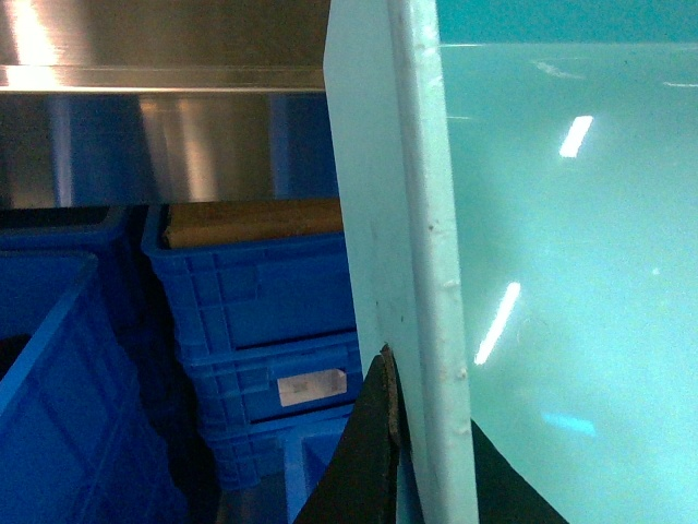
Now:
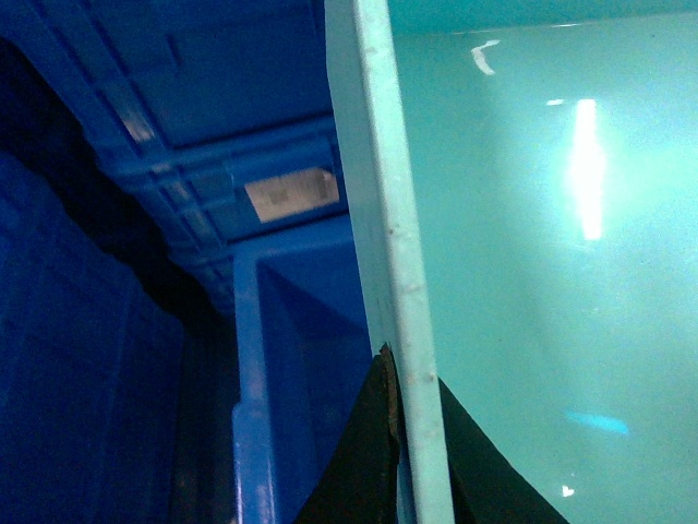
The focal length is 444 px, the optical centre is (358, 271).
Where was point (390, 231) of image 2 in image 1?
moved
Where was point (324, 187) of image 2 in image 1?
[336, 382]
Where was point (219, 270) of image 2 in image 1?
[235, 446]
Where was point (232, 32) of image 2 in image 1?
[299, 282]
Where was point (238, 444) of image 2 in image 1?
out of view
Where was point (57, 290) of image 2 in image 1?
[121, 456]
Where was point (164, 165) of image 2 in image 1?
[225, 360]
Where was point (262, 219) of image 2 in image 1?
[283, 405]
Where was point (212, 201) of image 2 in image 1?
[250, 388]
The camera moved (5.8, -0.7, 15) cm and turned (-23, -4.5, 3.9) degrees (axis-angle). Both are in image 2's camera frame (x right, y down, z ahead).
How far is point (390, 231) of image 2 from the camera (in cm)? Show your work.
In image 1: it moved, so can't triangulate
Depth by eye ≈ 6.3 cm
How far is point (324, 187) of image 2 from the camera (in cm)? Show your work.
In image 1: (336, 382)
Lens distortion: small
Without the rotation = (336, 382) rotated by (23, 4.5, -3.9) degrees = (373, 201)
Disparity in x = 373 - 324 = 49 px
Pixels from centre = 373 - 358 = 15 px
Depth = (focal length × move right - pixels from centre × move ahead) / disparity = (444 × 5.8 - 15 × 15) / 49 = (2575.2 - 225) / 49 = 2350.2 / 49 = 48.0 cm
